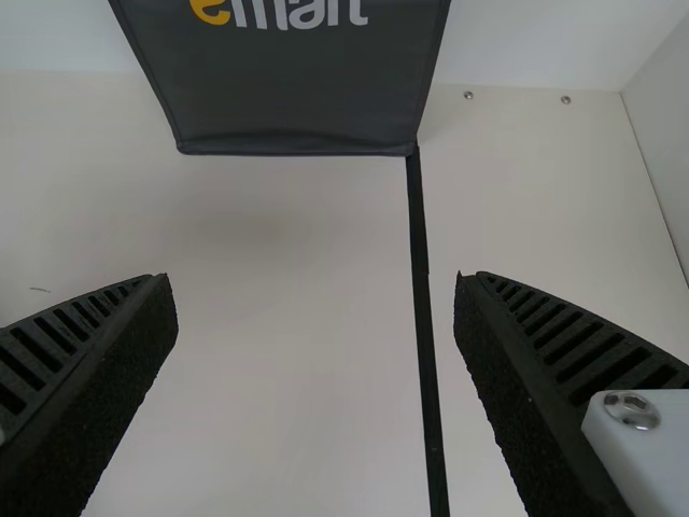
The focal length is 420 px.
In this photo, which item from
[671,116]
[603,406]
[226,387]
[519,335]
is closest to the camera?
[603,406]

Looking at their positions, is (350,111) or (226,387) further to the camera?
(350,111)

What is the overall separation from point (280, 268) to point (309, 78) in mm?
200

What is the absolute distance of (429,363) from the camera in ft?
1.42

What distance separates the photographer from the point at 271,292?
1.495 ft

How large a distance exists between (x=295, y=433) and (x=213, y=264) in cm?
19.8

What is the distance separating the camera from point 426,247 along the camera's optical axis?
1.600 ft

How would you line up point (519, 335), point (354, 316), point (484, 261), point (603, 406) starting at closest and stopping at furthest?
point (603, 406)
point (519, 335)
point (354, 316)
point (484, 261)

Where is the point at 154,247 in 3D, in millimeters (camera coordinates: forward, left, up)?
(472, 214, 12)

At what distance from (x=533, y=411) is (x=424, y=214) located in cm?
44.6

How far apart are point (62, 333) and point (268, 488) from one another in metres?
0.35

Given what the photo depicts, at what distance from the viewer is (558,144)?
56.2 centimetres

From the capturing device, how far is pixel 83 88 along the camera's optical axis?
56.4 cm

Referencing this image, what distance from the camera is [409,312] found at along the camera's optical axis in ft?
1.49

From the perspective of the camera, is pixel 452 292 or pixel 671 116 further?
pixel 671 116

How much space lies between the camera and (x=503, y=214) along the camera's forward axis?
20.13 inches

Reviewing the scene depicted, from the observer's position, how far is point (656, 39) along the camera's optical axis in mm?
534

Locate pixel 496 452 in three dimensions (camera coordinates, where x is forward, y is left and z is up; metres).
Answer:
(0.400, -0.144, -0.185)

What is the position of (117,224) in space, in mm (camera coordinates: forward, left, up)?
(482, 261, 38)

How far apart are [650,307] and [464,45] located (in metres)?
0.39

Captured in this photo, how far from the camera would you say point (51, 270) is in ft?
1.49

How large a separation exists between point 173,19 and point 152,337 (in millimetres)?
350

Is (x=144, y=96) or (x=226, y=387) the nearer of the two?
(x=226, y=387)
